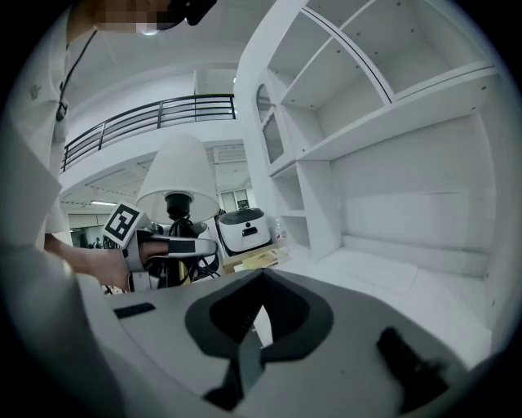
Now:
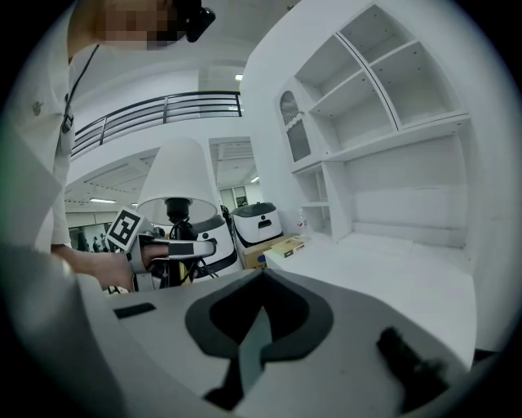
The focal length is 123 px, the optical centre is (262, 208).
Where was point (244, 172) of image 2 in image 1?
[244, 176]
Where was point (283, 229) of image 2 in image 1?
[271, 237]
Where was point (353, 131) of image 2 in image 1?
[339, 122]
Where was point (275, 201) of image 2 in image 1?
[263, 206]
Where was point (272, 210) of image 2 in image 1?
[259, 216]
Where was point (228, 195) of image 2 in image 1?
[230, 198]
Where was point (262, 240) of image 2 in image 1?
[246, 249]
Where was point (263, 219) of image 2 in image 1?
[248, 226]
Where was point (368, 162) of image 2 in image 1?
[359, 160]
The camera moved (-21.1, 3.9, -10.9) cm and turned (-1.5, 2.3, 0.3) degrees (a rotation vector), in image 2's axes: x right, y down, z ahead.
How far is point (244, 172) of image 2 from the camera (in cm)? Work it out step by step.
Same point in image 1: (244, 176)
Lens distortion: small
Corrected for the turn = (244, 176) rotated by (1.5, -2.3, -0.3) degrees = (239, 172)
Shift in x = 239 - 244 = -5 px, too small to triangulate
Estimated depth ~ 403.6 cm
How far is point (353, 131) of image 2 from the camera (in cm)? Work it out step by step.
Same point in image 1: (339, 122)
Lens distortion: too large to triangulate
Estimated depth ~ 60.6 cm
